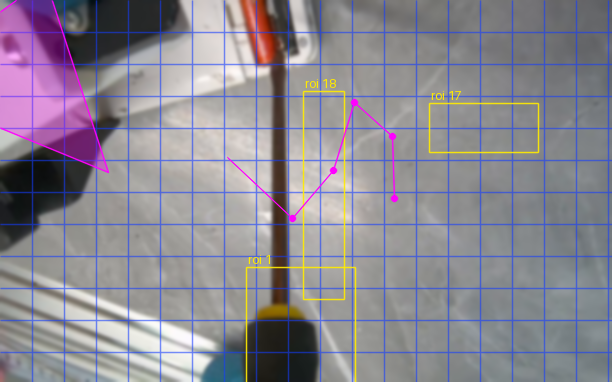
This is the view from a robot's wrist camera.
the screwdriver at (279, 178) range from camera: 12 centimeters
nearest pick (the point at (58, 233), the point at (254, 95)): the point at (254, 95)
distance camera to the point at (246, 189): 22 centimeters
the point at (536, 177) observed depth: 20 centimeters
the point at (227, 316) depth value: 26 centimeters
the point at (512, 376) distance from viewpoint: 26 centimeters
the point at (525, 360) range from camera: 26 centimeters
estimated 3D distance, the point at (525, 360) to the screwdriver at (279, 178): 24 centimeters
